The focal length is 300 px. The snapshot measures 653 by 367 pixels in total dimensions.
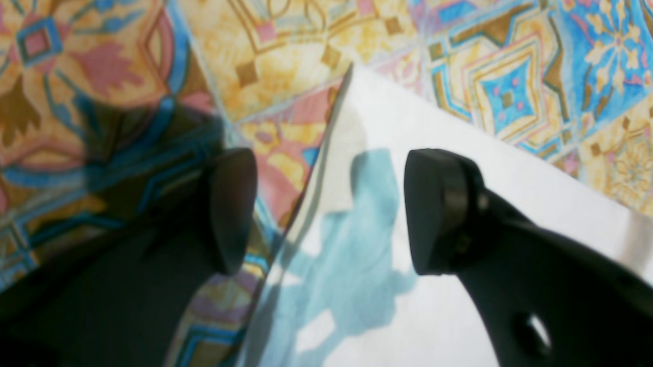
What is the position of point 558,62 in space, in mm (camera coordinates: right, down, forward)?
(127, -66, 155)

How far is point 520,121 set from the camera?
0.152 m

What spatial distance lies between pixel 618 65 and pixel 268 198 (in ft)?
0.727

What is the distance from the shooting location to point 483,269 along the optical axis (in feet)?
0.248

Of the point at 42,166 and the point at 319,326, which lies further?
the point at 319,326

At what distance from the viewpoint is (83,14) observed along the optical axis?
0.101 meters

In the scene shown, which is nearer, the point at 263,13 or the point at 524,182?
the point at 263,13

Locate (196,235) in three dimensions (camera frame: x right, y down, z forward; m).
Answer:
(-0.034, 0.014, 0.079)

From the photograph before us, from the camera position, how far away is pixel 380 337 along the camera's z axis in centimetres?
14.1

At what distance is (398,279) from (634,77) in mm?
198

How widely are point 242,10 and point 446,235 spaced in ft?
0.350

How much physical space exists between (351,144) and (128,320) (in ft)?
0.313

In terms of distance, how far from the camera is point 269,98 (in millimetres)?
118

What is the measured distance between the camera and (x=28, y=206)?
0.102 meters

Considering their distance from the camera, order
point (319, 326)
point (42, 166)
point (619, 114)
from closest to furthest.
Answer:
point (42, 166) → point (319, 326) → point (619, 114)

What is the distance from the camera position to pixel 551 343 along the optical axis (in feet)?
0.189

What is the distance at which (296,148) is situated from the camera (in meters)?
0.123

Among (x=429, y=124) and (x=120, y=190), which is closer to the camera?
(x=120, y=190)

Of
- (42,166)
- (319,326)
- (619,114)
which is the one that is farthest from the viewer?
(619,114)

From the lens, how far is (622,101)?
17.4cm

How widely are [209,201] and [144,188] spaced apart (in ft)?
0.157

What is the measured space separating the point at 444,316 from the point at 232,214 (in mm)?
124

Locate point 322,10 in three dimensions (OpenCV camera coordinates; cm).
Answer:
(-0.1, -7.0, 12.0)
